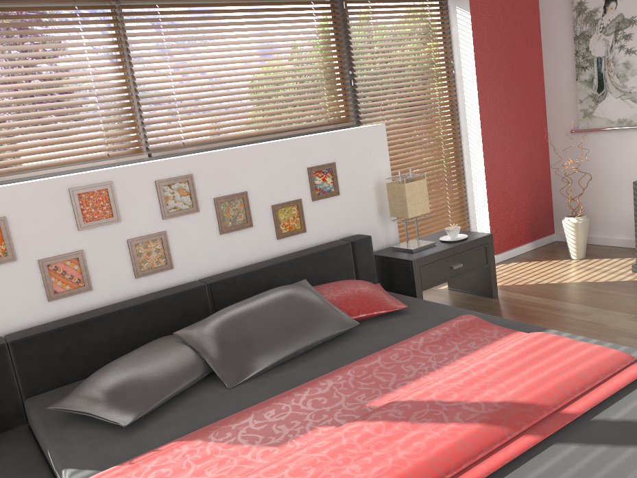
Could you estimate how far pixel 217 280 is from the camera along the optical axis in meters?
3.11

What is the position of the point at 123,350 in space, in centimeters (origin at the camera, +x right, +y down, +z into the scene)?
(-91, 52, 286)

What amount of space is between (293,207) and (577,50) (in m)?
2.66

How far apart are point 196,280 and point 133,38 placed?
1.34m

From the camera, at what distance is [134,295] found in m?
3.06

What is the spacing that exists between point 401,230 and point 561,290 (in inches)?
45.8

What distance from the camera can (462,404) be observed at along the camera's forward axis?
6.21 feet

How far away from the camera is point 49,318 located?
9.32 ft

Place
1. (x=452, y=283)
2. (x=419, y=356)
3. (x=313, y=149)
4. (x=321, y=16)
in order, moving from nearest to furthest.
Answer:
(x=419, y=356) < (x=313, y=149) < (x=321, y=16) < (x=452, y=283)

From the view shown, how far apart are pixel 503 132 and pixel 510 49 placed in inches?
24.9

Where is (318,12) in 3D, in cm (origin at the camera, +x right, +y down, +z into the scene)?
(0, -146, 392)

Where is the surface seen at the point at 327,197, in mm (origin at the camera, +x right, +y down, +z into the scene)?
(54, -251, 3649)

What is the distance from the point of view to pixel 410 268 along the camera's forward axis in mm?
3520

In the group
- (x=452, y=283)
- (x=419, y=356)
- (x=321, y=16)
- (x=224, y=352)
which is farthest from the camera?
(x=452, y=283)

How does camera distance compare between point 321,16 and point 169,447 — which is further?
point 321,16

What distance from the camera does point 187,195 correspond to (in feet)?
10.4

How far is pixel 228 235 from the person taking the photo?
3318 millimetres

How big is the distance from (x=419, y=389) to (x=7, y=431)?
70.4 inches

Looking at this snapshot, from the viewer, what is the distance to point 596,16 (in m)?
4.40

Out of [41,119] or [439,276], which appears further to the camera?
[439,276]

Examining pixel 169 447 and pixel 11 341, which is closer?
pixel 169 447

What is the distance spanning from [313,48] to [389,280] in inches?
60.7

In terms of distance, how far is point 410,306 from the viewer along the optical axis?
3052 millimetres
